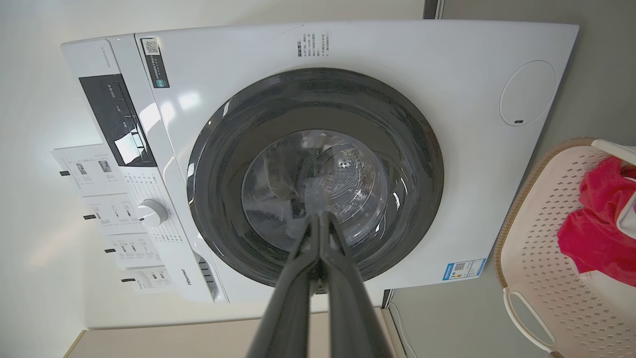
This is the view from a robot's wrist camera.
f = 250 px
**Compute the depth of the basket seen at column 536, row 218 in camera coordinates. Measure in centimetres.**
42.9 cm

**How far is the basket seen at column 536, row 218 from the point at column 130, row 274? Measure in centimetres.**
191.0 cm

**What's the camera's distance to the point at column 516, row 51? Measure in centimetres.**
41.2 cm

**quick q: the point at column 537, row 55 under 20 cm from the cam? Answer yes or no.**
No

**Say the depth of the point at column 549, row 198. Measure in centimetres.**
40.3 cm

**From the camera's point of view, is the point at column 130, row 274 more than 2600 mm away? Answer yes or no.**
No

